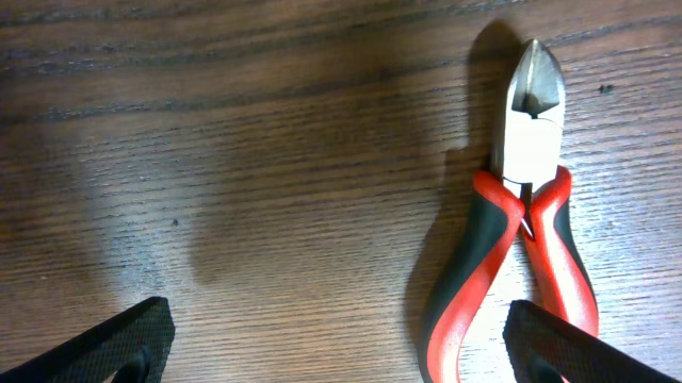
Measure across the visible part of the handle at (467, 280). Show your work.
Actual span ≈ 1.2 cm
Endpoints: (442, 271), (488, 288)
Apparent span = √((488 − 442)² + (288 − 271)²) = 49 px
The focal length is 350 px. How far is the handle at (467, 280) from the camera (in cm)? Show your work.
Depth = focal length × actual span ÷ apparent span = 350 × 1.2 ÷ 49 = 8.6 cm
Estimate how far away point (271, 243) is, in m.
0.098
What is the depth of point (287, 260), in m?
0.101
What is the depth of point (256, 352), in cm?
11.8
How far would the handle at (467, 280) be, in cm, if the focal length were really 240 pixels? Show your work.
Depth = focal length × actual span ÷ apparent span = 240 × 1.2 ÷ 49 = 5.9 cm
